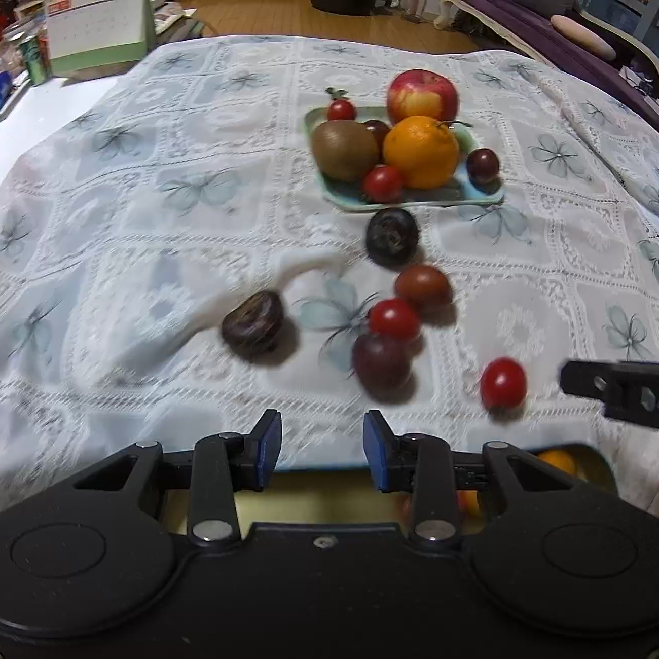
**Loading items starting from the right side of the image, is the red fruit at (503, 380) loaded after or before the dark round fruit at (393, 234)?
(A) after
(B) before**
B

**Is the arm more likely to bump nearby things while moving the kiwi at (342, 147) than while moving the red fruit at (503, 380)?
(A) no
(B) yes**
B

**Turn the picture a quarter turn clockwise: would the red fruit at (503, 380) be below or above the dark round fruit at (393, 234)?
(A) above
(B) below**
B

